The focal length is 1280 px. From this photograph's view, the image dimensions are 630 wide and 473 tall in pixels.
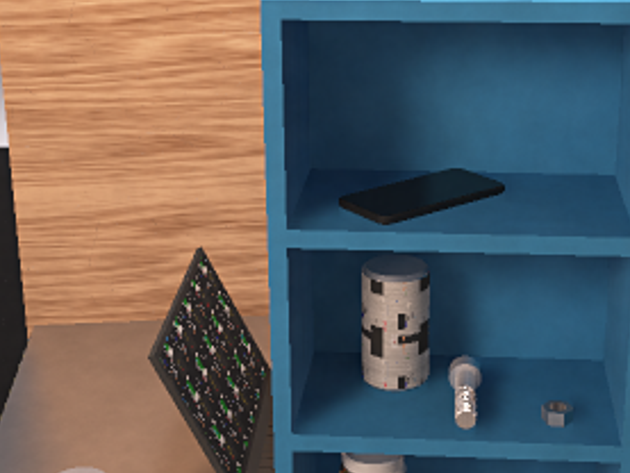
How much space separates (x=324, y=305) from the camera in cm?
132.2

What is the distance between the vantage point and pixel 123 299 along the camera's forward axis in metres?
1.937

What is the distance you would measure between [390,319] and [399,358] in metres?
0.042

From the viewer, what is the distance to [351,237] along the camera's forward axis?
110.4 cm

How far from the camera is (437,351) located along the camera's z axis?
132.6 cm

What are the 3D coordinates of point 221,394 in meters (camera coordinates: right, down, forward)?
(-0.112, 0.189, 1.544)

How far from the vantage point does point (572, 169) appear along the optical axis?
1.240 m

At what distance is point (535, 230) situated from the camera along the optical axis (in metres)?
1.096

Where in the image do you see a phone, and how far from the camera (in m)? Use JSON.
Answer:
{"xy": [419, 196], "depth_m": 1.160}

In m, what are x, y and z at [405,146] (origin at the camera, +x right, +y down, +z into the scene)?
(0.089, -0.088, 1.252)

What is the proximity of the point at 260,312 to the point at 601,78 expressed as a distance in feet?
2.869

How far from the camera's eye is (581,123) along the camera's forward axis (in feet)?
4.013

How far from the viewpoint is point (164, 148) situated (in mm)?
1858

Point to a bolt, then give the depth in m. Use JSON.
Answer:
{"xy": [465, 389], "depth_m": 1.202}
